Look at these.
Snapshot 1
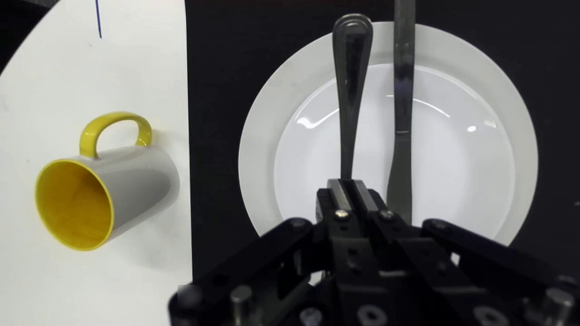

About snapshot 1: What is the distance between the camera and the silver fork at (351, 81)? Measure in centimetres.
17.7 cm

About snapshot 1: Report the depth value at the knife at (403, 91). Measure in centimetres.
25.9 cm

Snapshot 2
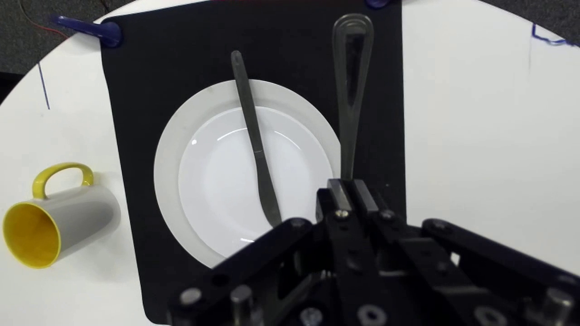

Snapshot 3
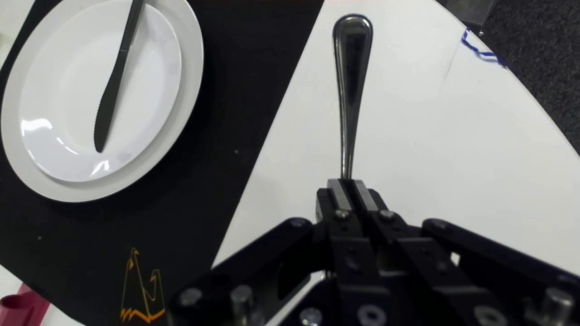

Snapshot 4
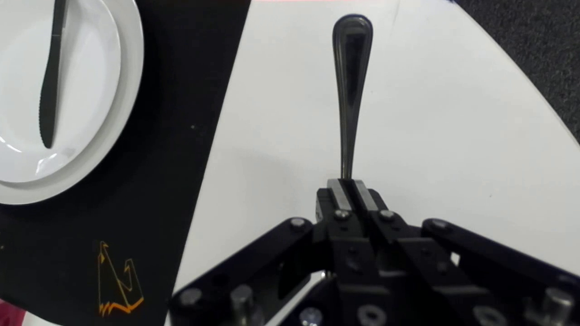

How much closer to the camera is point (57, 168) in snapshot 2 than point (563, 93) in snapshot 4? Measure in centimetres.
49.5 cm

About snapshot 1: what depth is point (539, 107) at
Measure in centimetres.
26.4 cm

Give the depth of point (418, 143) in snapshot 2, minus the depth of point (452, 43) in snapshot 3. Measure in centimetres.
10.2 cm

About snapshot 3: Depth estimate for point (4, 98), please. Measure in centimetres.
36.1 cm

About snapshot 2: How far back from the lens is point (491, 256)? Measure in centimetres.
10.6 cm

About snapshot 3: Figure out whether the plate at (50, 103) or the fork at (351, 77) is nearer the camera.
the fork

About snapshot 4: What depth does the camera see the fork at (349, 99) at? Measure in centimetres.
17.0 cm

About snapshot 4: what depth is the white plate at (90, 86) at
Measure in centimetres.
30.1 cm

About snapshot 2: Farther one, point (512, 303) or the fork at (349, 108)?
the fork at (349, 108)

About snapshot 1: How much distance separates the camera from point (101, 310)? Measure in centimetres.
43.5 cm

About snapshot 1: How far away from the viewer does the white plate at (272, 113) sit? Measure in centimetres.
29.8 cm

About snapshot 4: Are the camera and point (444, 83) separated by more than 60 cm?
no

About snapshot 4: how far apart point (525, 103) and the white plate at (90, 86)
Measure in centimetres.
35.0 cm

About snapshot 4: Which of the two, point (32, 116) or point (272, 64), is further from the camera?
point (32, 116)

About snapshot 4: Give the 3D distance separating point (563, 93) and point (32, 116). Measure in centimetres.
114.9 cm

